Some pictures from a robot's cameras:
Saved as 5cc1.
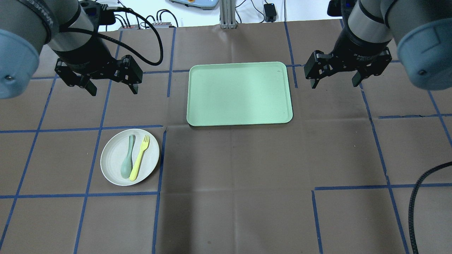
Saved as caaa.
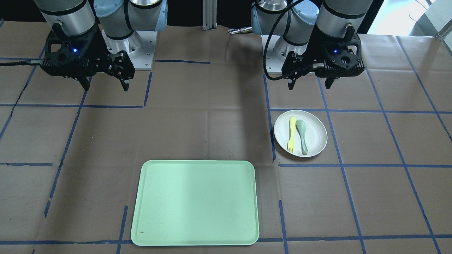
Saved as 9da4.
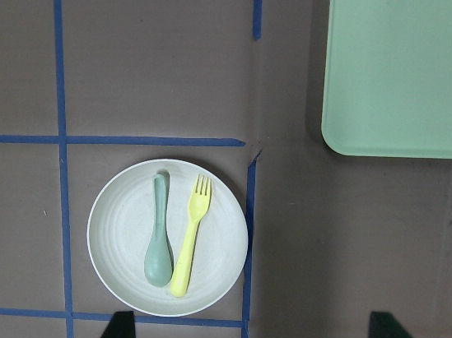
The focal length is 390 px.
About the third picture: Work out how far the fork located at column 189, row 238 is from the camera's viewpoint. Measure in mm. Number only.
485
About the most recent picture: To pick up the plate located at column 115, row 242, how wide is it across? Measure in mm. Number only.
203
